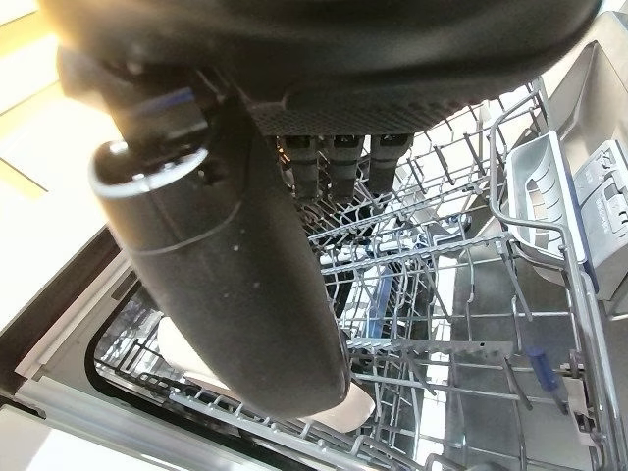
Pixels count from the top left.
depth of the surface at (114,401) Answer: ~27.9 centimetres
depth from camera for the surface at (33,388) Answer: ~23.7 centimetres
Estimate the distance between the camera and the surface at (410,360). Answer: ~23.3 centimetres
